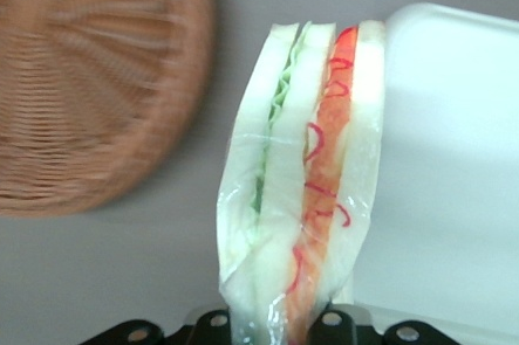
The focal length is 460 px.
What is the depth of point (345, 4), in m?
0.338
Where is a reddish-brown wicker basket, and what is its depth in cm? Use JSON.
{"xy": [50, 26], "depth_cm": 34.5}
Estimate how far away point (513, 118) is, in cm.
34.2
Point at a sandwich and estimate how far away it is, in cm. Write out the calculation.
Location: (302, 190)
Opposite edges: (216, 202), (368, 227)
Size in the image = sqrt((368 - 216)^2 + (227 - 202)^2) = 154 px
True size: about 4.4 cm
Depth = focal length * true size / size in the image = 460 * 4.4 / 154 = 13.1 cm
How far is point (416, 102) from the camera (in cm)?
34.7
